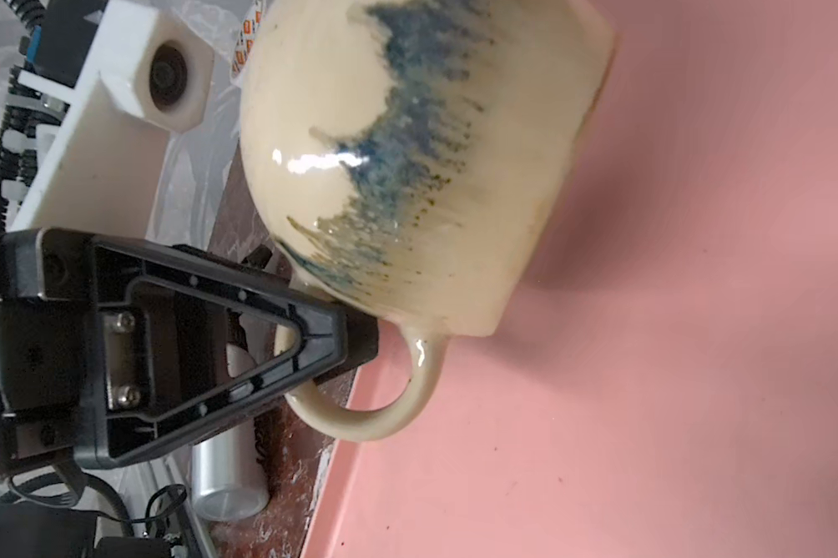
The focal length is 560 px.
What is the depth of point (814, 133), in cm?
14.7
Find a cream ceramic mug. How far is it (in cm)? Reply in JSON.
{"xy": [428, 61], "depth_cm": 12.1}
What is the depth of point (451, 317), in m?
0.149
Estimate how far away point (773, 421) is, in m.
0.140
